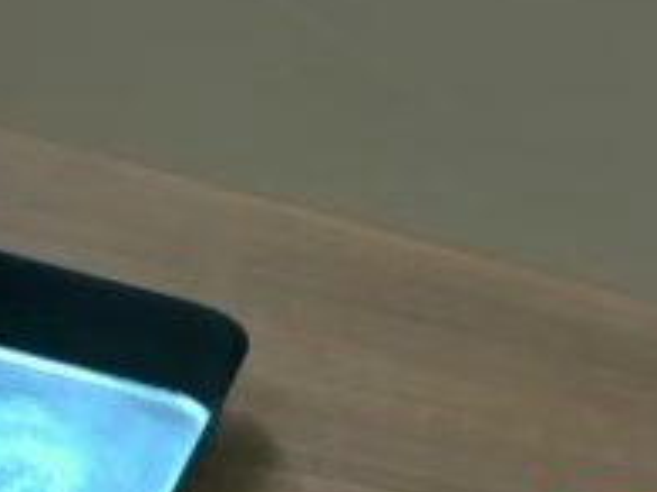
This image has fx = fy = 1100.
Find the depth of pixel (227,267). Round it.
54 centimeters, roughly.
I need the actual distance from pixel (213,244) to pixel (557,261), not the on-screen one. Round it.
Roughly 20 centimeters.
Does pixel (143,75) lie beyond 30 centimeters of the camera? Write 1 for yes and 0 for no.
1
What distance separates pixel (557,261) from the camera? Round it.
62 centimeters, roughly.
Kindly provide the distance between pixel (520,311) and pixel (227,267). Round it.
Best guess: 15 centimeters.
Checking: how far is pixel (213,244) from my camera right now? Round it.
Looks like 56 centimeters.
is pixel (72,190) closer than 44 centimeters to the camera
Write 1 for yes and 0 for no.
0
At what distance from the camera does pixel (520,311) appear? Round it.
Looks like 57 centimeters.
